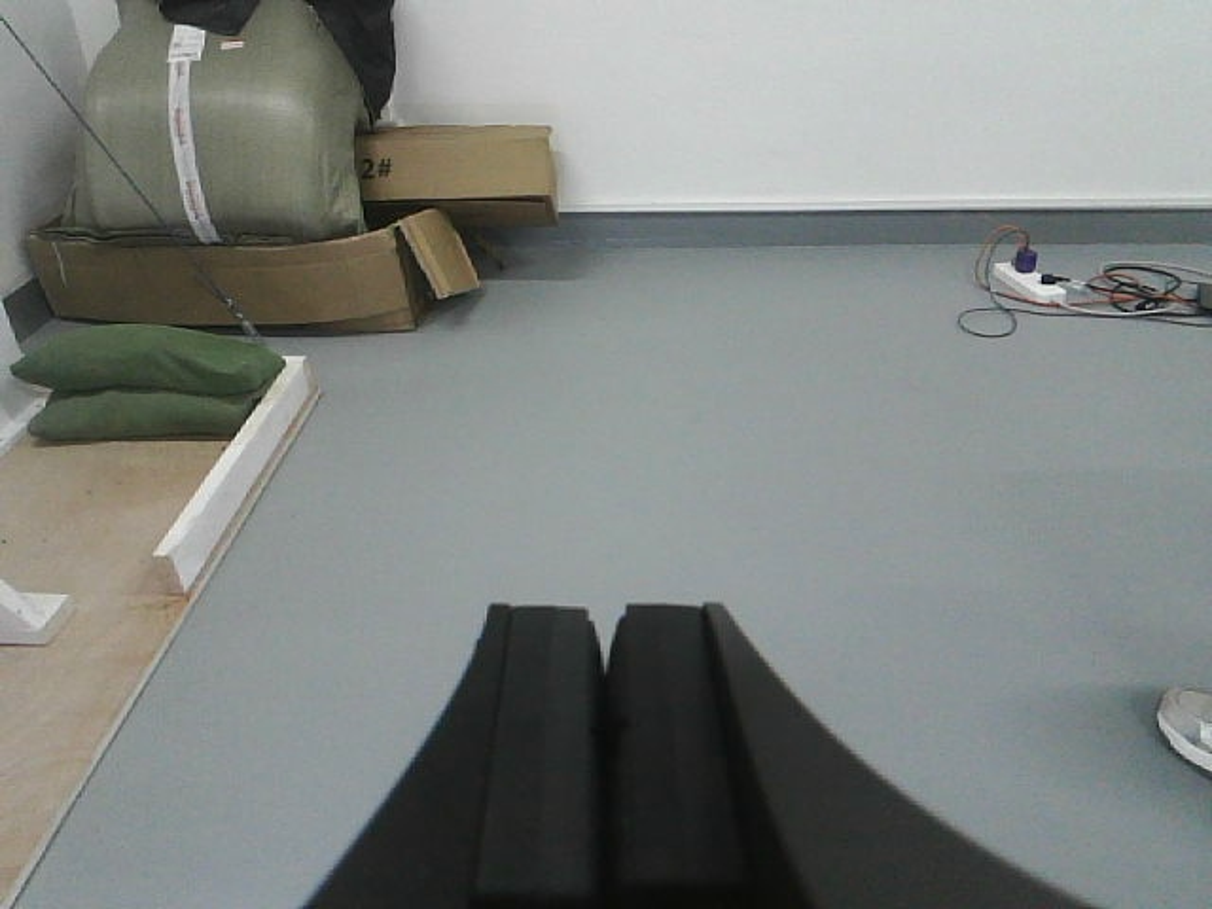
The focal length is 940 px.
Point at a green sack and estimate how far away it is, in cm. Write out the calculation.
Location: (165, 358)
Edge pixels: (147, 389), (148, 327)
Apparent size = √((148 − 147)² + (389 − 327)²) = 62 px
True size ≈ 12.5 cm
Depth = focal length × true size / apparent size = 940 × 12.5 / 62 = 189.5 cm
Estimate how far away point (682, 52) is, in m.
2.456
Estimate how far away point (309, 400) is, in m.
1.997
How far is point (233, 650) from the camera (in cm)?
138.6
